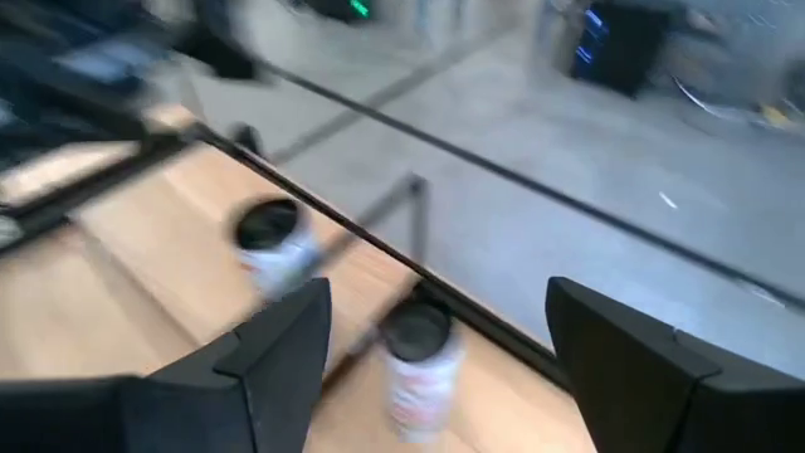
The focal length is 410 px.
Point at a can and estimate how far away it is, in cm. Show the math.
Position in the image: (274, 239)
Edges: (240, 258), (313, 237)
Apparent span = sqrt((313 - 240)^2 + (258 - 237)^2) = 76 px
True span ≈ 5.0 cm
Distance from the camera = focal length * true span / apparent span = 410 * 5.0 / 76 = 27.0 cm
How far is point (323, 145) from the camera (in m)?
2.194
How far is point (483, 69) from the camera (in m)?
2.749
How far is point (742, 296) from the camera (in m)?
1.446
